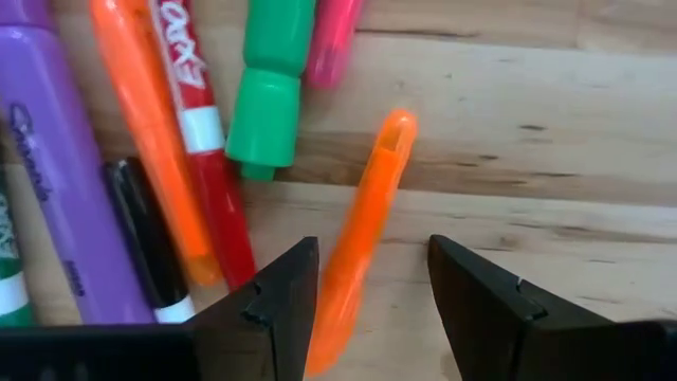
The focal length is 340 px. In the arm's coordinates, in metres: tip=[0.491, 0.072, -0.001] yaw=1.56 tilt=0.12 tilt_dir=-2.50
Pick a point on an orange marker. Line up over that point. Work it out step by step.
Orange marker: at (340, 300)
Going straight down, the gripper lands at: (377, 248)
Error right in the image ≈ -0.011 m
Error up in the image ≈ -0.015 m
Image right, in the arm's axes = (cos(yaw), sin(yaw)) = (cos(1.56), sin(1.56)) = (0.011, 1.000)
Image up, in the arm's axes = (-sin(yaw), cos(yaw)) = (-1.000, 0.011)
Move = error right × image right + error up × image up = -0.011 × (0.011, 1.000) + (-0.015) × (-1.000, 0.011) = (0.015, -0.011) m
New position = tip + move = (0.491, 0.072) + (0.015, -0.011) = (0.506, 0.061) m
Distance to move = √(0.015² + (-0.011)²) = 0.019 m
Already lined up (within 0.02 m)? 0.019 < 0.02, so yes
